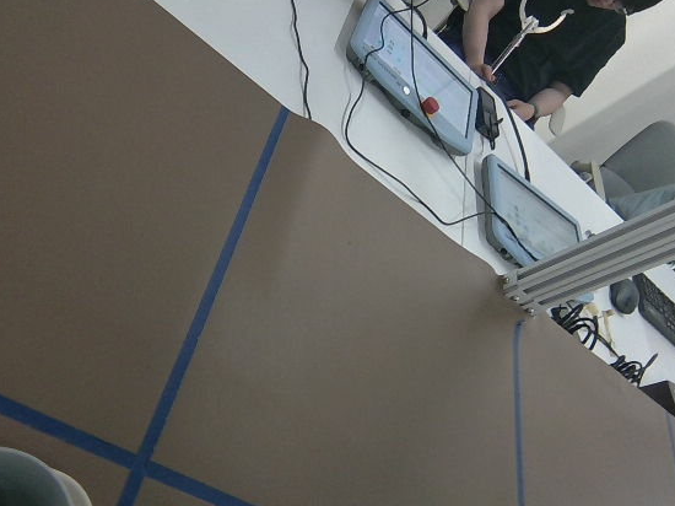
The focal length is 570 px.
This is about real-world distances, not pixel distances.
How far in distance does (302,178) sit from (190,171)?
0.130 m

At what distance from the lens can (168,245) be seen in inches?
17.70

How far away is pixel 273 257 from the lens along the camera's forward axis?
0.517 m

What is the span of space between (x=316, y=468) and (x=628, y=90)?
266.5 centimetres

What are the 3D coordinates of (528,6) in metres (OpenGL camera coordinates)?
(0.596, 0.770, -1.790)

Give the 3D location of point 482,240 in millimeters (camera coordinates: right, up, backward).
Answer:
(253, 22, -998)

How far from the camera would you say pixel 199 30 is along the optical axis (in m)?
0.744

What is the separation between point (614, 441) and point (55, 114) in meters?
0.781

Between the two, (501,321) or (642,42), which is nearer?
(501,321)

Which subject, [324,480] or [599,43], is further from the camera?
[599,43]

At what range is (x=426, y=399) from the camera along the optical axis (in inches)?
22.54

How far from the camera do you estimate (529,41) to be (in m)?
1.826

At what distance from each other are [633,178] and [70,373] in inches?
84.32

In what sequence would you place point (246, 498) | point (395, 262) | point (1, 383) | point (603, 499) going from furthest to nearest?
point (603, 499)
point (395, 262)
point (246, 498)
point (1, 383)

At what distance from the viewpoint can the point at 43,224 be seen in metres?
0.391

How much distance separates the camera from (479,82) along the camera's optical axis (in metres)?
1.262

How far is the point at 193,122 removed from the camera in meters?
0.523

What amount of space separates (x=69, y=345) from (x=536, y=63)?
5.966 feet

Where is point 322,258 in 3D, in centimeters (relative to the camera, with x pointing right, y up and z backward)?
(-1.5, -0.5, -55.8)

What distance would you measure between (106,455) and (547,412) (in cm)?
54.1

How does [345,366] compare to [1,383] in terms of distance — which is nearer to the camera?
[1,383]

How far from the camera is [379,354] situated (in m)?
0.555

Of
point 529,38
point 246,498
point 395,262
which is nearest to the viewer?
point 246,498
